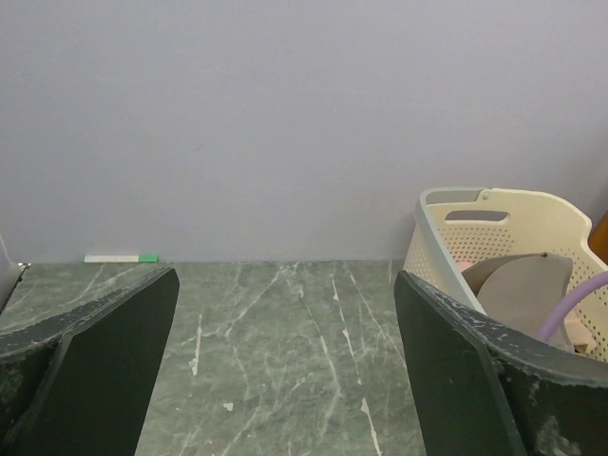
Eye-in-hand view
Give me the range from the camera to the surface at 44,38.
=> around 50 cm
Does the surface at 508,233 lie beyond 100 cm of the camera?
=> no
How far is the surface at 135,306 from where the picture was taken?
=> around 11 cm
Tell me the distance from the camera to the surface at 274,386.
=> around 55 cm
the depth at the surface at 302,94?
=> around 58 cm
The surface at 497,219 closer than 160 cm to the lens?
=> yes
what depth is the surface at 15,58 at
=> around 50 cm
